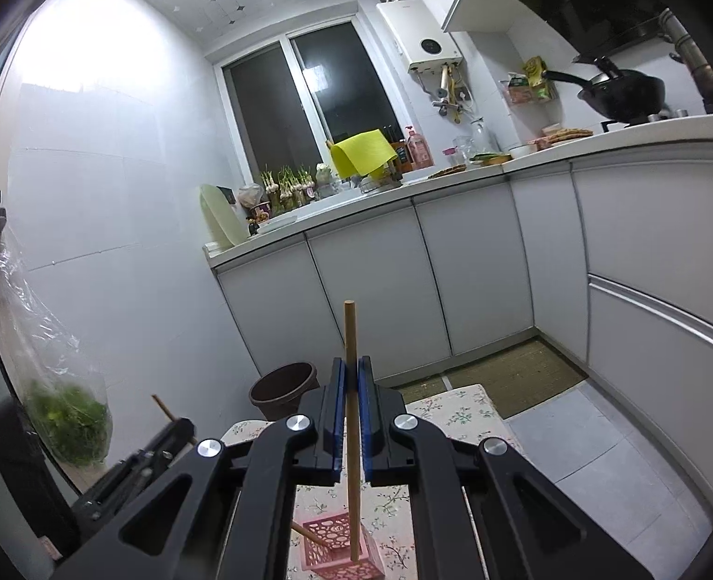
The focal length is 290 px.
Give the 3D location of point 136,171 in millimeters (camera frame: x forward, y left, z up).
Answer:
(665, 713, 393)

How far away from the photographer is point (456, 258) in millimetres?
1019

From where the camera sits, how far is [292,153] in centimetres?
157.6

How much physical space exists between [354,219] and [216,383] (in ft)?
2.448

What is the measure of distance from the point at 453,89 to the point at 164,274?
166.4 centimetres

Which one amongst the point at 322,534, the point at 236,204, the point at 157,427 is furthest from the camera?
the point at 236,204

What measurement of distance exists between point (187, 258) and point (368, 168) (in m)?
0.825

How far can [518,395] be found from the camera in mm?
852

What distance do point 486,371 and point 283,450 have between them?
1171mm

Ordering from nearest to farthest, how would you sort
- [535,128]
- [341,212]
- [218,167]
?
[341,212] → [535,128] → [218,167]

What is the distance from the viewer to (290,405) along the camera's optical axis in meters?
0.828

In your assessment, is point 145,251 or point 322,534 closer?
point 322,534

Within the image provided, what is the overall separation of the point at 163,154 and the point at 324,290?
84.7 cm

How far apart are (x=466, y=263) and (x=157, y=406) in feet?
3.627

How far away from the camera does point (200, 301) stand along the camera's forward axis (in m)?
0.909

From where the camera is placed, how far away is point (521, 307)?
106.3 cm

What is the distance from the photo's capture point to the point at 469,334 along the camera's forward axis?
1096 millimetres

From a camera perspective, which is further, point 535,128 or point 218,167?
point 218,167

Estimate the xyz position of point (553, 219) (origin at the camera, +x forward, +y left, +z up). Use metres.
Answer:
(0.739, -0.632, 0.228)

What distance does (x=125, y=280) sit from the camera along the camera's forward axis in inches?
22.50

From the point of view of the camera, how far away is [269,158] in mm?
1591

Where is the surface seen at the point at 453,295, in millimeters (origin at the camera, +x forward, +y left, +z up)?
(1055, -372, -20)

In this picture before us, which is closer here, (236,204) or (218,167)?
(218,167)
